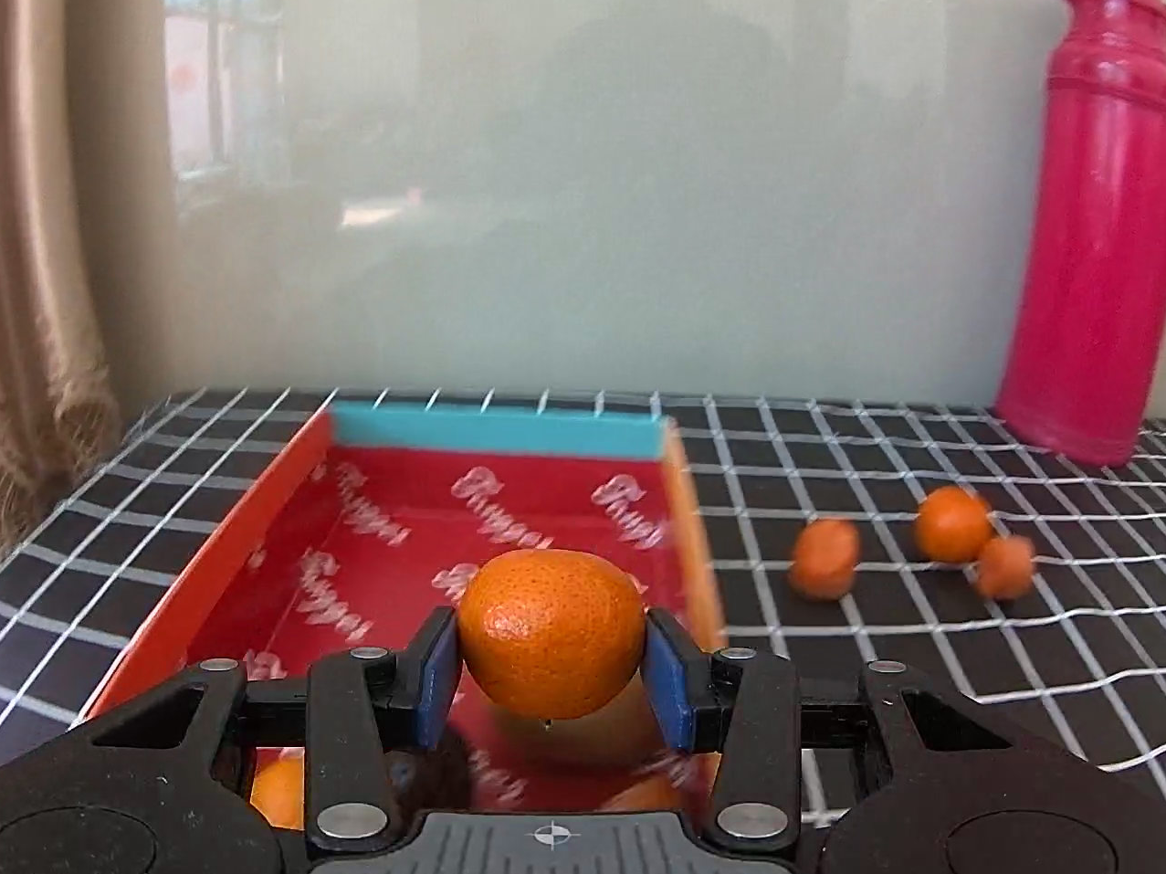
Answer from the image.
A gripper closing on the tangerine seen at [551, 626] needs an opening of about 3.6 centimetres.
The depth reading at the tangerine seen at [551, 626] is 12.3 centimetres.
